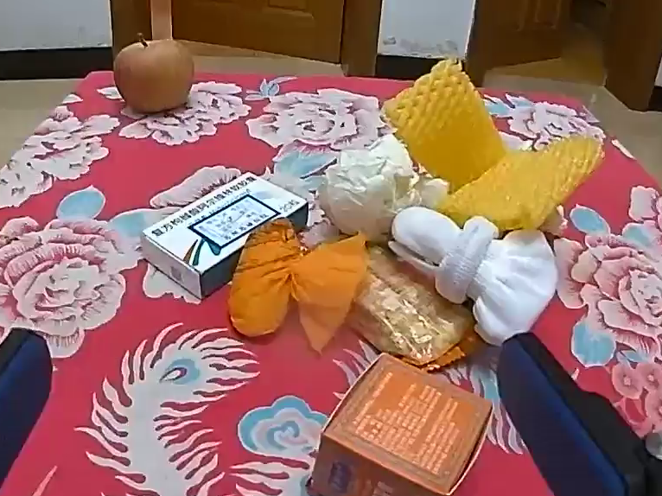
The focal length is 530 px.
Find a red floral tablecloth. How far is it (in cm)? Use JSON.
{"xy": [78, 302], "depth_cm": 25.9}
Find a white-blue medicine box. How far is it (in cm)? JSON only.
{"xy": [225, 233], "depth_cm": 28.5}
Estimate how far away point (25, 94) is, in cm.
181.5
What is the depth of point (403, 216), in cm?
25.9
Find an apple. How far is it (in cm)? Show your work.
Location: (153, 73)
Edge pixels: (115, 81), (194, 73)
Size in pixels = sqrt((194 - 115)^2 + (81 - 73)^2) = 79 px
True size ≈ 6.8 cm
Depth = focal length * true size / size in pixels = 530 * 6.8 / 79 = 45.6 cm
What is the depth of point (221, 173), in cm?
37.6
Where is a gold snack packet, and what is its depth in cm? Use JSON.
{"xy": [410, 315], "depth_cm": 23.9}
